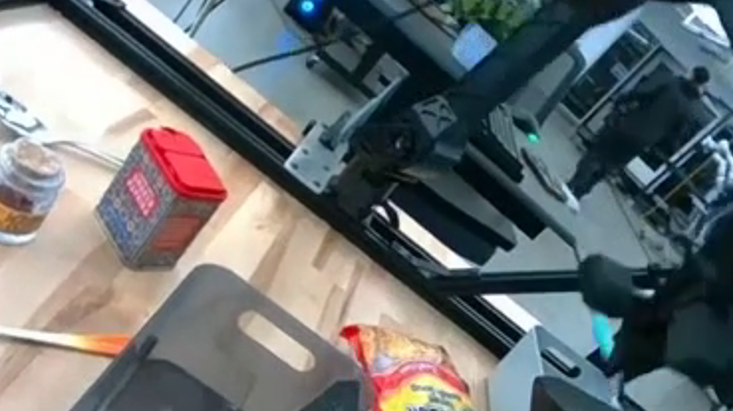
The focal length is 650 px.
Operator: Looking at this image, is the small spice jar at (20,185) placed to the right or the left of the grey bin at (193,396)?
(A) left
(B) right
Robot: (A)
Operator: In screen terms, is the small spice jar at (20,185) up or down from the grey bin at (193,396)?
(A) down
(B) up
Robot: (B)
Operator: Would the fingertips end up short of the small spice jar at (20,185) if the gripper moved forward exactly 70 cm?
(A) Yes
(B) No
Robot: (B)
